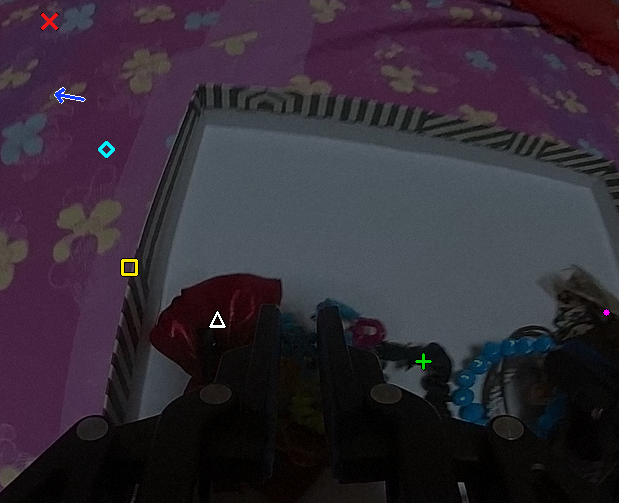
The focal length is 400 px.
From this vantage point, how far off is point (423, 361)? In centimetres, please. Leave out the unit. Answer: 17.7
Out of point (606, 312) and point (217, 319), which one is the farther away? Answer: point (606, 312)
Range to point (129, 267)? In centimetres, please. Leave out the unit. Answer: 20.0
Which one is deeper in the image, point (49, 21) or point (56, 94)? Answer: point (49, 21)
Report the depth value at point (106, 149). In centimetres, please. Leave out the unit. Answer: 23.5
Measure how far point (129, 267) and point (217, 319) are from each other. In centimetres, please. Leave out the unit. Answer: 7.0
